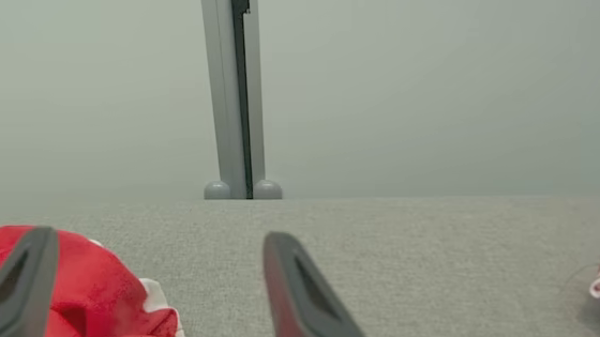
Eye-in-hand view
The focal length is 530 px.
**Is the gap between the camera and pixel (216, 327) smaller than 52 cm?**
yes

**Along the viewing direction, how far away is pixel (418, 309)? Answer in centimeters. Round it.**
31 cm

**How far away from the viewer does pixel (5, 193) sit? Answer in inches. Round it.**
30 in

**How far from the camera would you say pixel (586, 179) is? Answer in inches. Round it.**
29 in

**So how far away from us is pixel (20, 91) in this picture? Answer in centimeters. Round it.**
69 cm

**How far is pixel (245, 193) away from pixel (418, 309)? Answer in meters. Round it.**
0.49 m

